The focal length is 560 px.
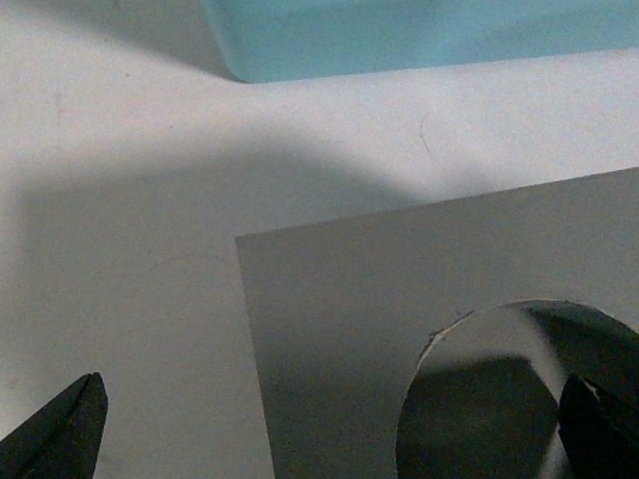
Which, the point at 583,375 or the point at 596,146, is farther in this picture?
the point at 596,146

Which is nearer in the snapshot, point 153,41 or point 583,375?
point 583,375

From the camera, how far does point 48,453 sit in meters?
0.075

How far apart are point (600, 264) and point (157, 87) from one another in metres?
0.143

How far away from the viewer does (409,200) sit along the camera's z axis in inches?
6.99

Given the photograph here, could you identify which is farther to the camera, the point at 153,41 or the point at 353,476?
the point at 153,41

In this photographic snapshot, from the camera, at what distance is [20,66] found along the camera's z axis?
0.596 ft

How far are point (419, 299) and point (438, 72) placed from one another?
4.59 inches

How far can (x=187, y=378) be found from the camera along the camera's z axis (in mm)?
163

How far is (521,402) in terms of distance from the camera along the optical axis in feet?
0.343

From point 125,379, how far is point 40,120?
0.294 ft

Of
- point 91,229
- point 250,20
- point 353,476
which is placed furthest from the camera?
point 91,229

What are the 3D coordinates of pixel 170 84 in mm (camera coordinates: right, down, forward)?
(-49, -51, 183)

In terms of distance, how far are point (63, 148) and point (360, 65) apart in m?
0.098

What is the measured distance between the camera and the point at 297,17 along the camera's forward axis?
144 millimetres

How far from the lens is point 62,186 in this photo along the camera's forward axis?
0.570ft

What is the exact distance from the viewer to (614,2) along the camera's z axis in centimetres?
15.5

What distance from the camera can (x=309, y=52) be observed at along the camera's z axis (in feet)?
0.540

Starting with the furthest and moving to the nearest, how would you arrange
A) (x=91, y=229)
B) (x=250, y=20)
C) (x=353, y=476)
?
(x=91, y=229), (x=250, y=20), (x=353, y=476)

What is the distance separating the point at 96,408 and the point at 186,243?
0.274ft

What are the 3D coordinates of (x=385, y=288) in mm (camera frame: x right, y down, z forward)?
(11, 8, 92)

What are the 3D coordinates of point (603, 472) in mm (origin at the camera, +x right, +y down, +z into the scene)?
(46, 38, 92)
